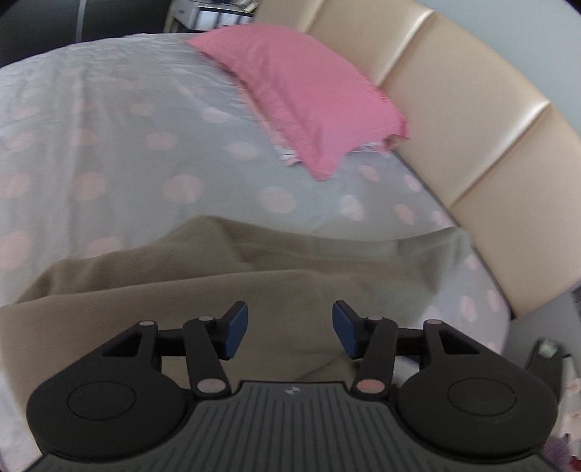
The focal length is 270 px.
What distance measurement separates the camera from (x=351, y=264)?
0.469 meters

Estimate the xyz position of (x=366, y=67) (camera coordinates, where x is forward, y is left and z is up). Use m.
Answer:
(0.811, -0.268, 0.638)

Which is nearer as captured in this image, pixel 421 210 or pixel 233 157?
pixel 233 157

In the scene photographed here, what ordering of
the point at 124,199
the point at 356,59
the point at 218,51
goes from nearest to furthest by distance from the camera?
the point at 124,199 → the point at 218,51 → the point at 356,59

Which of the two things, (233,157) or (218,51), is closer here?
(233,157)

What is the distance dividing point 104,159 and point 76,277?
282 mm

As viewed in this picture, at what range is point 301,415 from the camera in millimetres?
51

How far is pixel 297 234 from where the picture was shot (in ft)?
1.515

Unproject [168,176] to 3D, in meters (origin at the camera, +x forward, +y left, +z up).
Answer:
(0.446, 0.227, 0.121)

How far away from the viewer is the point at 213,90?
0.676 m

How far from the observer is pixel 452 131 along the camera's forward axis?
2.268 feet

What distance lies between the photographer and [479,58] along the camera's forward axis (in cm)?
51.6

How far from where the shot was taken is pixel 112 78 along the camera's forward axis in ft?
1.786

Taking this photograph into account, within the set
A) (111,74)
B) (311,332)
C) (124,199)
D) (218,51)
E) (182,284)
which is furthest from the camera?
(218,51)

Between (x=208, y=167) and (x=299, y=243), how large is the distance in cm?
23.5

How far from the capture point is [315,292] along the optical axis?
368 mm

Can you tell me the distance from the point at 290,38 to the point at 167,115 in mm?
468

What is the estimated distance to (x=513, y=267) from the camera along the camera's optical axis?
656 millimetres

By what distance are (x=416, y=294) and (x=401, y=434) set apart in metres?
0.460

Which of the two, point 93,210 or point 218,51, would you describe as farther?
point 218,51

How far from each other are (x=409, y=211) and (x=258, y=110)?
1.640 ft

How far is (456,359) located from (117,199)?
473mm

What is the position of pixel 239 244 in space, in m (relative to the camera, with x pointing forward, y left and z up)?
(0.403, 0.080, -0.002)
